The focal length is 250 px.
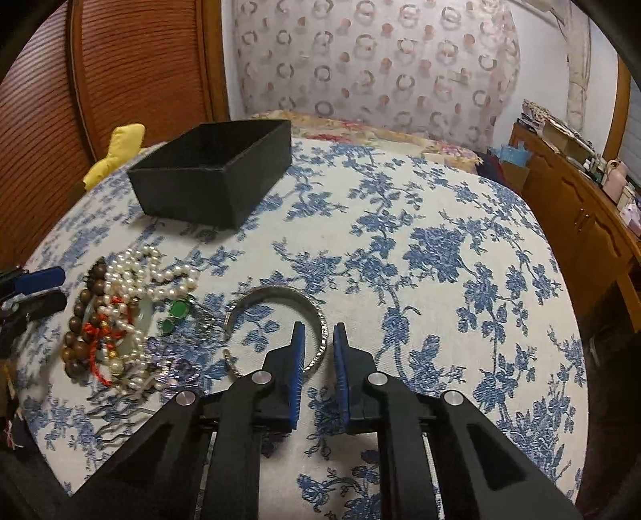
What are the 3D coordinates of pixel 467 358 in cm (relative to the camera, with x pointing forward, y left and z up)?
(12.2, -8.9, -5.3)

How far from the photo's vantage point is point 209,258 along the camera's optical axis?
0.569 feet

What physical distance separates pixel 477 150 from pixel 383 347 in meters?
2.17

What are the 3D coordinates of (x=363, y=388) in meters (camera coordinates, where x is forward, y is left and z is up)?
(0.074, -0.015, -0.039)

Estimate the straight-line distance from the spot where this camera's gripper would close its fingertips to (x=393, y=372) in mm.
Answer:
44

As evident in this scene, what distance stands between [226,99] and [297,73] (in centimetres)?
66.4

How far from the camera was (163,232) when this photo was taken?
19.5cm

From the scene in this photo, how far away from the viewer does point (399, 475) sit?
0.128 feet

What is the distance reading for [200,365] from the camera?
0.12 meters

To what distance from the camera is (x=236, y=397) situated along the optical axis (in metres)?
0.07

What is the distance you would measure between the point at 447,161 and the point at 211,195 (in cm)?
111.1

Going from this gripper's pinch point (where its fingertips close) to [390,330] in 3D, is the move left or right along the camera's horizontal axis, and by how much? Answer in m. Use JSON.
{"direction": "right", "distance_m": 0.040}

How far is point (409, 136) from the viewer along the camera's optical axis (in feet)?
3.71

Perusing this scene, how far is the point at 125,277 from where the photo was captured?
136mm

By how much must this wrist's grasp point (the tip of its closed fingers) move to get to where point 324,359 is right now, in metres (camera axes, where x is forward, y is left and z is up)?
(-0.003, -0.002, -0.011)

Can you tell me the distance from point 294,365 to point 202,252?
0.13 metres

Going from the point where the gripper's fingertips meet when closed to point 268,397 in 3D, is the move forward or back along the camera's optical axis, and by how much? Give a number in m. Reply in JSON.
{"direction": "back", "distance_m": 0.059}

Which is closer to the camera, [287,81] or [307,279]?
[307,279]

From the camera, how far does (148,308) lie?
0.14 m

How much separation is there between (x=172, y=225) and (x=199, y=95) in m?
1.22

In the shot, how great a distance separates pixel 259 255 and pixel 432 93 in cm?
202.5

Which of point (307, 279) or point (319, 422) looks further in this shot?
point (307, 279)

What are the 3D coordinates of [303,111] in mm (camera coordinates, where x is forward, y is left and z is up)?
(1799, 132, 1361)

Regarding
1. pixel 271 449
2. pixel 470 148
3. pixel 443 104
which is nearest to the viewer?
pixel 271 449

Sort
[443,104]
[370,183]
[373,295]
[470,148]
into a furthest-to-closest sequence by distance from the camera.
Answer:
[470,148], [443,104], [370,183], [373,295]

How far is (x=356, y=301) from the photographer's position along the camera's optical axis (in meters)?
0.15

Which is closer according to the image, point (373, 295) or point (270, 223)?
point (373, 295)
